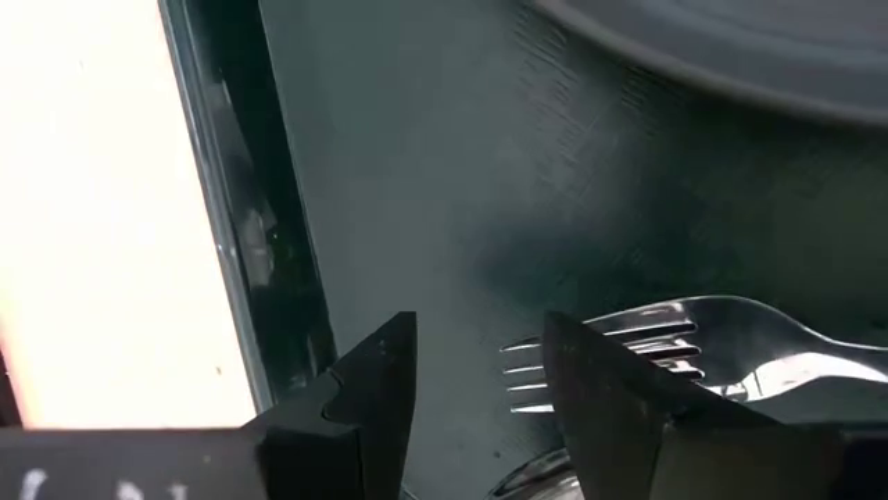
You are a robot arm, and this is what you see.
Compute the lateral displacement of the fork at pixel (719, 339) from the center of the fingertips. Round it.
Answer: Right by 5 cm
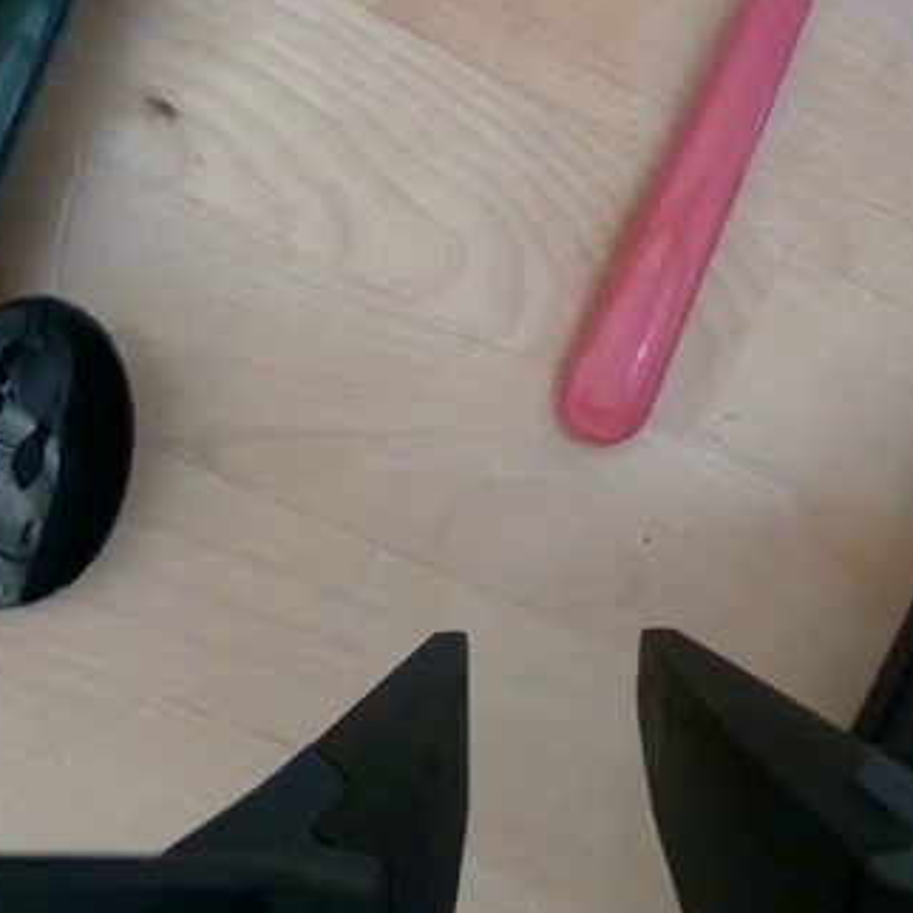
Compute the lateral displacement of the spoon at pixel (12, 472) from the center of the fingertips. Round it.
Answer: Left by 9 cm
